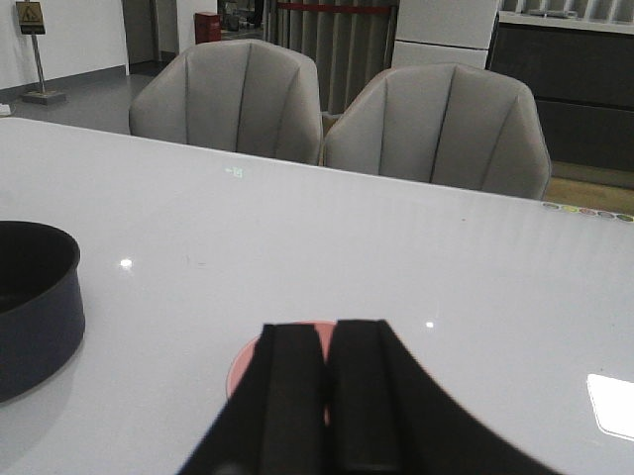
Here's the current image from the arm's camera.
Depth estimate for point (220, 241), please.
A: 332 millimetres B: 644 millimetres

B

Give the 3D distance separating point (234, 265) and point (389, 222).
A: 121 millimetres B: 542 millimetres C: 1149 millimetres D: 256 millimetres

D

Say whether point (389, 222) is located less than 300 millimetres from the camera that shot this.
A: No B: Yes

A

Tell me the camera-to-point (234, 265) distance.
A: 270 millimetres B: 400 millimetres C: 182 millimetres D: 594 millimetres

D

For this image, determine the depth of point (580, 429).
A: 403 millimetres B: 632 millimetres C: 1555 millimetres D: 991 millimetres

A

